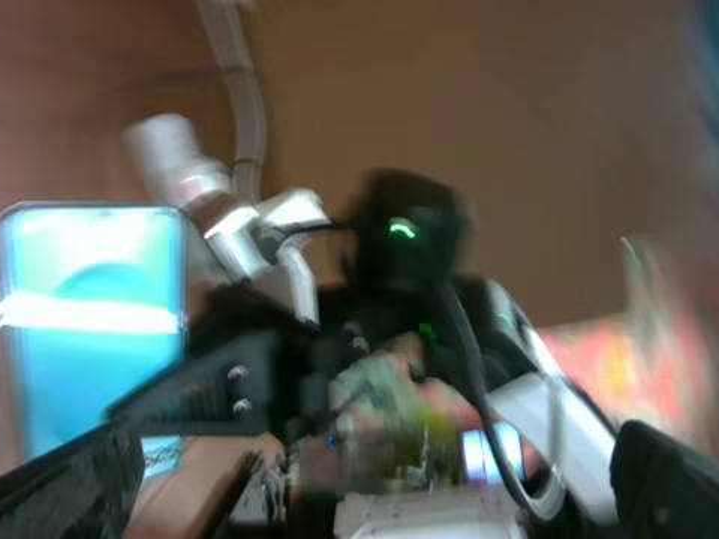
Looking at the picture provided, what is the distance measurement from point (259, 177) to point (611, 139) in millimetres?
614

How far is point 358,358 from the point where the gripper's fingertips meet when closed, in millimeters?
198

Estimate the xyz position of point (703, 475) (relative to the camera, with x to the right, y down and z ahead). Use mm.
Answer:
(50, 30, 68)

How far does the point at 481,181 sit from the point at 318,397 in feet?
2.260

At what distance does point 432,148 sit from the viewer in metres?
0.872

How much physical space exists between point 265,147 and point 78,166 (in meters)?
0.430

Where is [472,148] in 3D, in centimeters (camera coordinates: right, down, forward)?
(20.3, -21.6, 86.2)

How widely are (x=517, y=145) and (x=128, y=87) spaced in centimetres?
62.3

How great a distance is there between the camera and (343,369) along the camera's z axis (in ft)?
0.916

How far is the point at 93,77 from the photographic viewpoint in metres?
0.462

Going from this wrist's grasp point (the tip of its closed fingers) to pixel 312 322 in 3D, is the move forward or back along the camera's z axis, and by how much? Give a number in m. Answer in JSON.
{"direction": "forward", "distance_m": 0.179}

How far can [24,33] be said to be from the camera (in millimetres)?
395

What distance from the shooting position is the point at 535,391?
321 mm

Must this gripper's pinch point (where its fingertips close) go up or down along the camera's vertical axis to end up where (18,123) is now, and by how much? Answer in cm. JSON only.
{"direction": "up", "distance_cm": 14.5}

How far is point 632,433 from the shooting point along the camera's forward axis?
86mm

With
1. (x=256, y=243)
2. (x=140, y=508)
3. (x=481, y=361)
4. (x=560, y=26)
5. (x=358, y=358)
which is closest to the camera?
(x=256, y=243)

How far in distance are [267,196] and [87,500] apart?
2.503 feet

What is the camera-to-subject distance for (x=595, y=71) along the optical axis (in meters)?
0.817

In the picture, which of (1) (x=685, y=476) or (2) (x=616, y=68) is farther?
(2) (x=616, y=68)

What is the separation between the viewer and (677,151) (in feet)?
2.719

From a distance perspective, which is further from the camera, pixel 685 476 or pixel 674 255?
pixel 674 255

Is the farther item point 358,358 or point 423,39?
point 423,39

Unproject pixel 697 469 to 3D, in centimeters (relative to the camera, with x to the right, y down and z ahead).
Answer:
(5.0, 3.0, 6.9)

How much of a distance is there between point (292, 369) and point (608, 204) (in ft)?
2.564

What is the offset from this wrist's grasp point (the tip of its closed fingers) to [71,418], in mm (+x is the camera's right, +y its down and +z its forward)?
(-131, 32, 123)

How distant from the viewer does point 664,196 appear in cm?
84.4

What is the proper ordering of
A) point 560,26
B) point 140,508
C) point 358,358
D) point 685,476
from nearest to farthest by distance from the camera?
1. point 685,476
2. point 358,358
3. point 140,508
4. point 560,26
